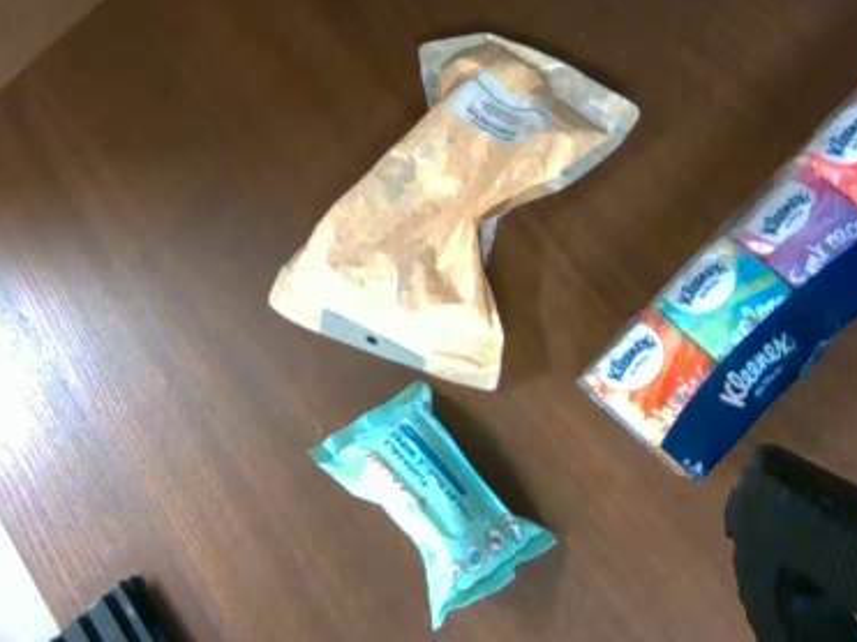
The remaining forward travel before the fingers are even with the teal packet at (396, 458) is 24.0 cm.
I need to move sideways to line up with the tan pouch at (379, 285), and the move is 0.7 cm to the right.
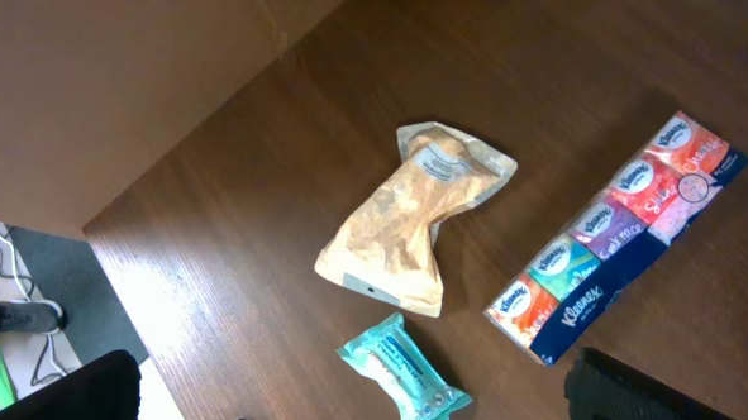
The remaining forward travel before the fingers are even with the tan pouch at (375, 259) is 31.6 cm.
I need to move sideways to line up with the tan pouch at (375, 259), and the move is 0.6 cm to the right.
